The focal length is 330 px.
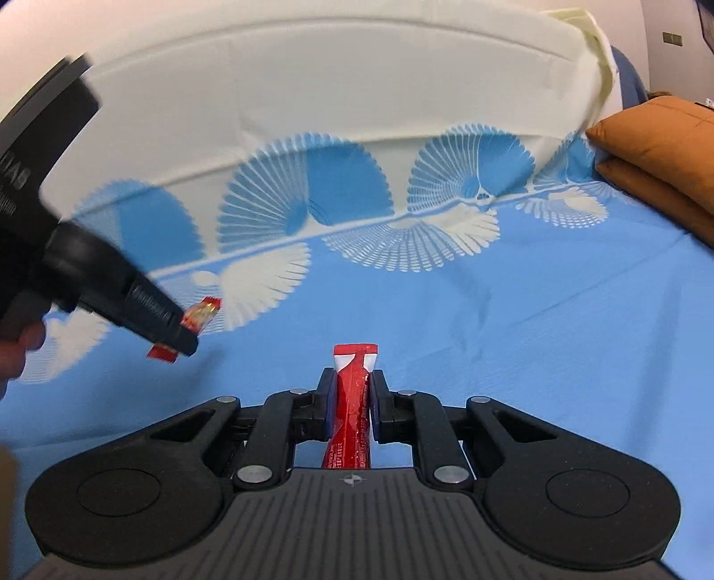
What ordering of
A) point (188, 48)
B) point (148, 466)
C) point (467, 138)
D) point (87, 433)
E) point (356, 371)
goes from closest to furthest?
point (148, 466) → point (356, 371) → point (87, 433) → point (188, 48) → point (467, 138)

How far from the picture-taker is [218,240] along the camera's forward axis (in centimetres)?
46.9

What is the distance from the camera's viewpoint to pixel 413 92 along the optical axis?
46.4cm

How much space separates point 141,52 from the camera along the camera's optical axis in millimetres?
319

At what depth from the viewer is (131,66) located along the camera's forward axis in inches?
12.71

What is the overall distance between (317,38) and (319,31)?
0.049 ft

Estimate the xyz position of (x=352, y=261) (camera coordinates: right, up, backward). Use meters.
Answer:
(-0.001, 0.048, -0.439)

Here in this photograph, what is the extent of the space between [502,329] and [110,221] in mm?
545

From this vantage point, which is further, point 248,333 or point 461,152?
point 461,152

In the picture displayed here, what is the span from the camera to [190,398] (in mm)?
282

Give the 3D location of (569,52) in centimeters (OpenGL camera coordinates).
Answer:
(50.7, 57.4, -49.6)

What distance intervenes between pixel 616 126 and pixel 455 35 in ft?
1.458

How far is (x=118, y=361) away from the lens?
0.330 m

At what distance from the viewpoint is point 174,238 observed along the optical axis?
0.447 m

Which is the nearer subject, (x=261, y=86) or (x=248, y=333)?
(x=248, y=333)

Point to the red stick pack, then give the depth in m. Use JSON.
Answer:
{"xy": [353, 401], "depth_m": 0.125}

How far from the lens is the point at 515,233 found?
0.447 m

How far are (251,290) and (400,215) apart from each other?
264 millimetres
